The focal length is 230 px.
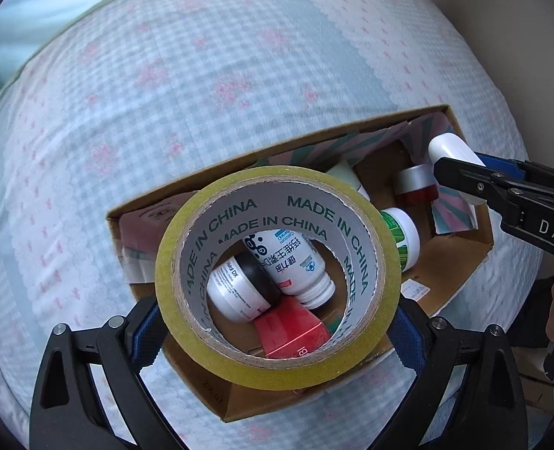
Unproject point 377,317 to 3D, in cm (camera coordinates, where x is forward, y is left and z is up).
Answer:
(7.4, -3.6, -3.4)

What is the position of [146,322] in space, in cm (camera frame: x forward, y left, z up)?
(7.3, 5.0, -3.8)

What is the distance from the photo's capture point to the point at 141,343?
2.60 inches

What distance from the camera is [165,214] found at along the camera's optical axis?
6.26 inches

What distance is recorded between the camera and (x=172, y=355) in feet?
0.40

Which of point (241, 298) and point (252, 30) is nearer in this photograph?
point (241, 298)

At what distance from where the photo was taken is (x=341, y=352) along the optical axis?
0.223 ft

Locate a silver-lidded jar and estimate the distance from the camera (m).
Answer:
(416, 185), 0.213 m

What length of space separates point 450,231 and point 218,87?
1.059ft

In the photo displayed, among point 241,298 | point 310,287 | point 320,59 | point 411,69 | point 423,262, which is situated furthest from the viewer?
point 411,69

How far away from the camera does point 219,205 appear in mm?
95

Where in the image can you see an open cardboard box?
(463, 277)

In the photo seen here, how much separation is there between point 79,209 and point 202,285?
216 millimetres

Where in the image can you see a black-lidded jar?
[241, 285]

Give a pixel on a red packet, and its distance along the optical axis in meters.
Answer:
(290, 330), 0.137 meters

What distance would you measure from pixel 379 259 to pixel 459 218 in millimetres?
208

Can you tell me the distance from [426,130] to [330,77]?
134 mm

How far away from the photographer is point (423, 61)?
0.887ft

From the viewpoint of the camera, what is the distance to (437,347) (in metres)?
0.06

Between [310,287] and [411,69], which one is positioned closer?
[310,287]

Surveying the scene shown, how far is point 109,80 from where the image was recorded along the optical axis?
0.648 feet
